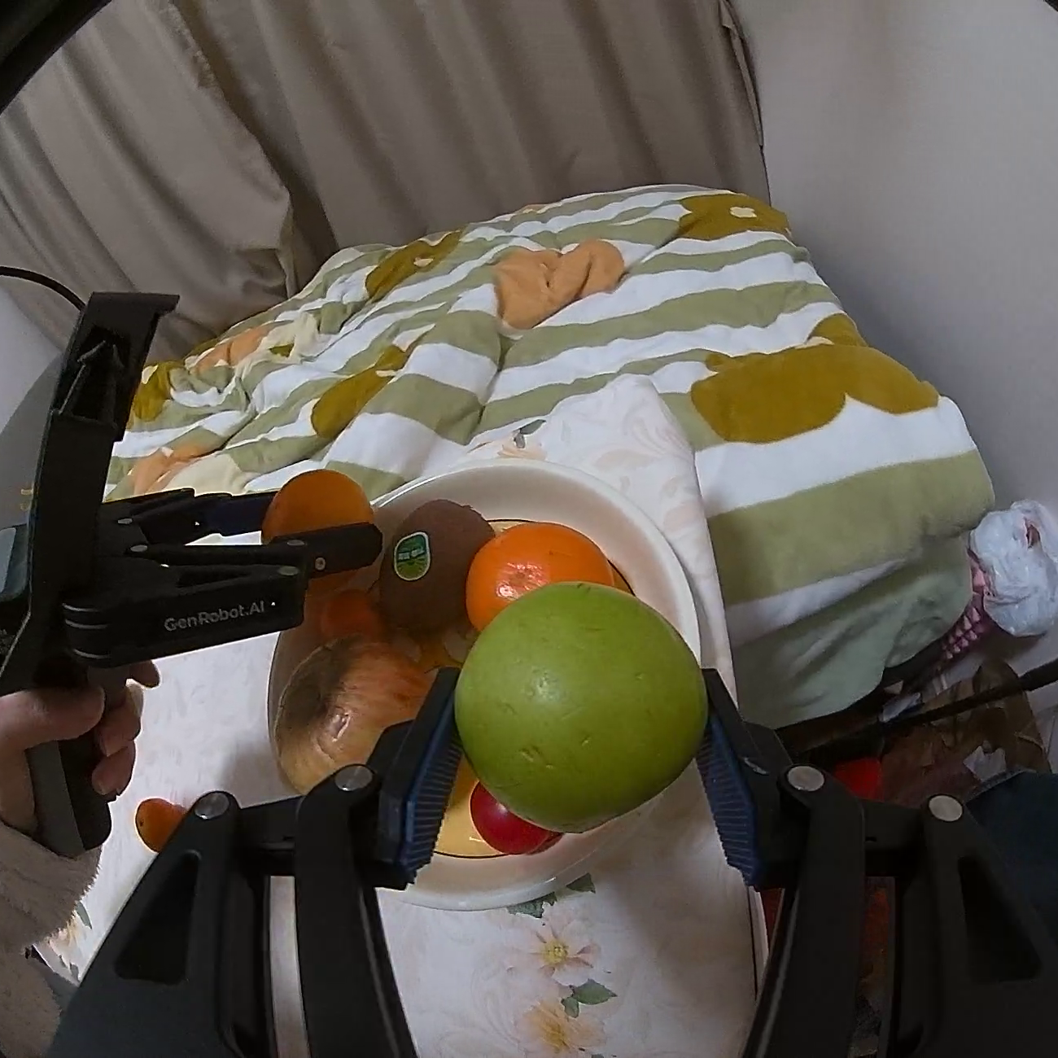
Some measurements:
Input: Would the green fruit go between two walls 7.4 cm apart? True or false?
Output: True
